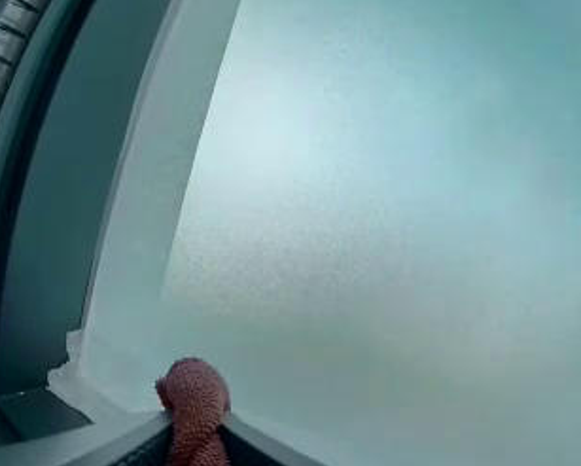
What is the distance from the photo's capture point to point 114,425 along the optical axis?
6.6 centimetres

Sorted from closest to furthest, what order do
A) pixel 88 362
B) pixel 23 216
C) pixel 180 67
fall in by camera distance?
1. pixel 23 216
2. pixel 88 362
3. pixel 180 67

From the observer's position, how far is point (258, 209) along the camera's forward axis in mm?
119

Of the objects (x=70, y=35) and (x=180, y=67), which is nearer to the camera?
(x=70, y=35)

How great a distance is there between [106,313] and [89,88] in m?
0.116

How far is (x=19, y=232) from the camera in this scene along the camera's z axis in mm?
86

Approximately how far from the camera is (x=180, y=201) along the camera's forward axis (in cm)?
12.7

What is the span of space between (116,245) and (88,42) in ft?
0.339

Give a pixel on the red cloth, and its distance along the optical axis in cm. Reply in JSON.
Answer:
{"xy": [195, 393], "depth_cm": 8.6}

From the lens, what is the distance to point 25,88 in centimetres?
8.3

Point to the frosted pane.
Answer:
[487,179]

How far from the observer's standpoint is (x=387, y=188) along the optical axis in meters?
0.111

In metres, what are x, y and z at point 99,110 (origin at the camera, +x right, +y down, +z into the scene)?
(-0.090, -0.065, 0.117)

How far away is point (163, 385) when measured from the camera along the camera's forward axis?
3.49 inches

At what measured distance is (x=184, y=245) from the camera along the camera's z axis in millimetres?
123

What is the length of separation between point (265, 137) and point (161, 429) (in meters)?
0.120

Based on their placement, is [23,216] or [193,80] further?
[193,80]

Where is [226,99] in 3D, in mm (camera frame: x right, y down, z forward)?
(-28, -65, 133)

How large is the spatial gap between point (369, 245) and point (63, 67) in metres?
0.148
